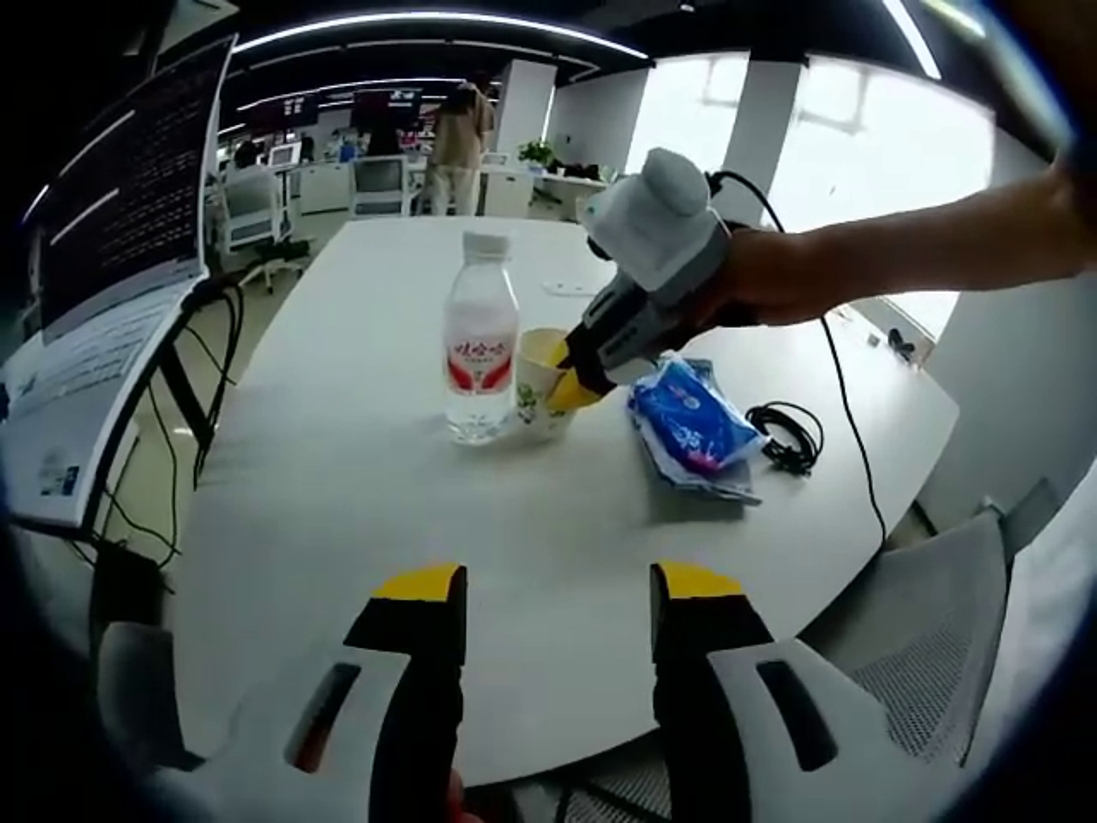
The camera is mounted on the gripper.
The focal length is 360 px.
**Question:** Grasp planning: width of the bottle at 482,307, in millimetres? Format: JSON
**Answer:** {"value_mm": 50}

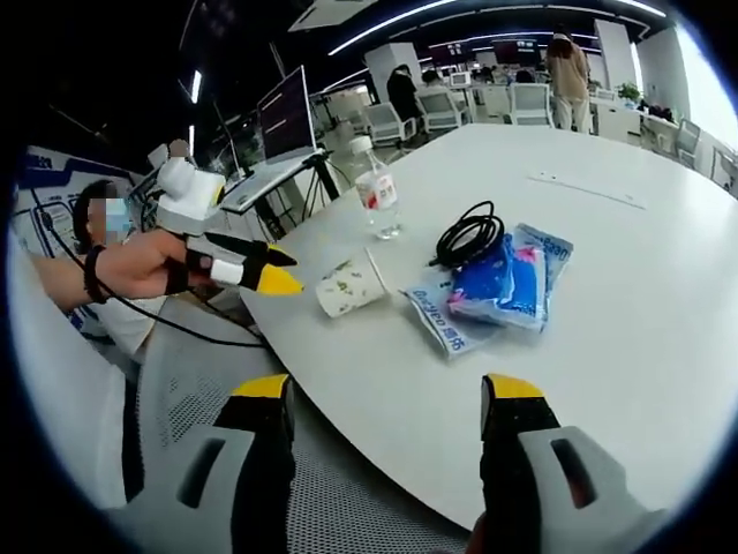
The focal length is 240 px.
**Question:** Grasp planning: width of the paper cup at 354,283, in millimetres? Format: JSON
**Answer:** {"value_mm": 54}

